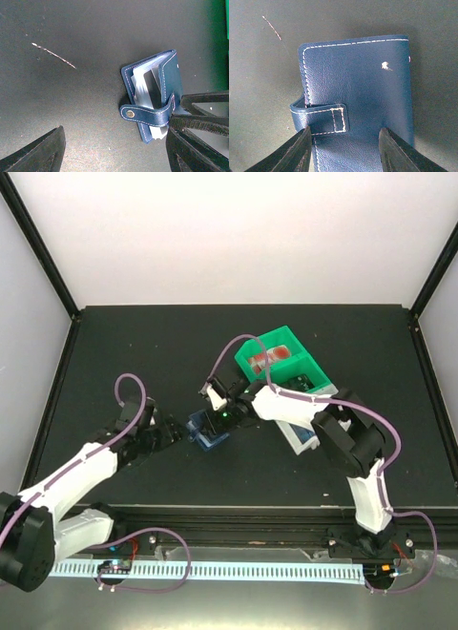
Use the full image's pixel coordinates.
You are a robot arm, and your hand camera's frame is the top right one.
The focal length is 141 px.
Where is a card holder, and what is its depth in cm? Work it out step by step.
Location: (357, 79)
Edge pixels: (290, 107), (411, 102)
Span in pixels = sqrt((411 - 290)^2 + (107 - 102)^2) = 121 px
True span ≈ 8.5 cm
Depth = focal length * true span / span in pixels = 141 * 8.5 / 121 = 9.9 cm
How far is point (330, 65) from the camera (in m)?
0.092
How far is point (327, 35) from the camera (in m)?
0.130
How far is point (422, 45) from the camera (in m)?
0.099
